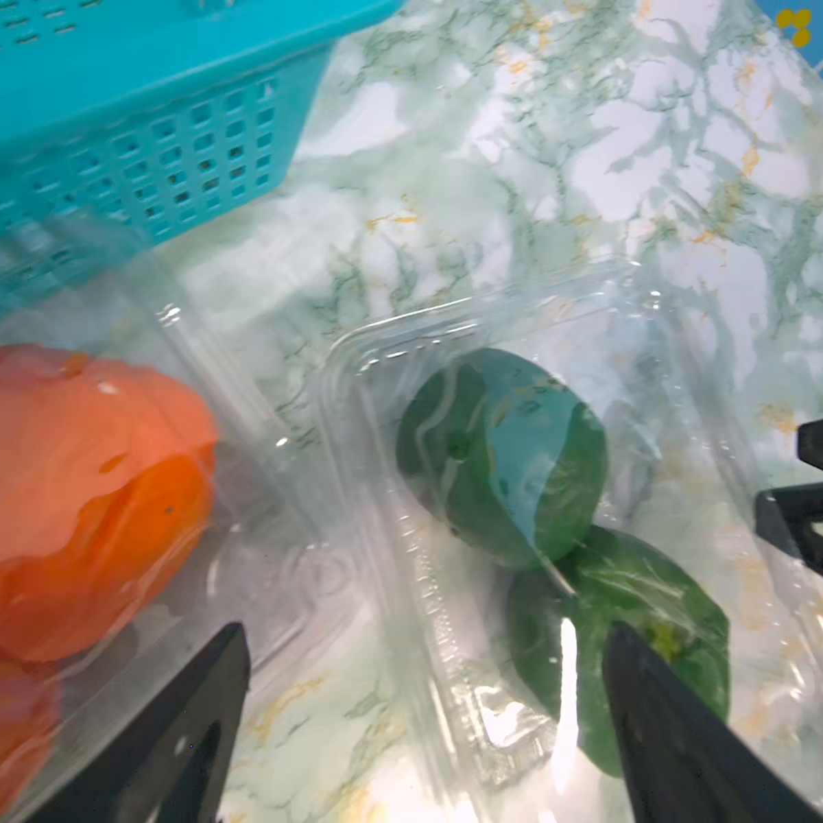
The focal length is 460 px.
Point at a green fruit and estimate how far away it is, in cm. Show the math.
Position in the image: (498, 441)
Endpoints: (424, 384), (587, 527)
Apparent span = √((587 − 424)² + (527 − 384)²) = 217 px
Real span ≈ 7.1 cm
Depth = focal length × real span ÷ apparent span = 460 × 7.1 ÷ 217 = 15.1 cm
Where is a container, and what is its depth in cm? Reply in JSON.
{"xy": [603, 332], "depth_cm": 23.6}
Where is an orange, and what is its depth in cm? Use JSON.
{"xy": [36, 509], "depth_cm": 10.5}
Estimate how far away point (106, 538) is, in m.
0.112
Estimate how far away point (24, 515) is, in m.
0.104
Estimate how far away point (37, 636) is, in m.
0.108
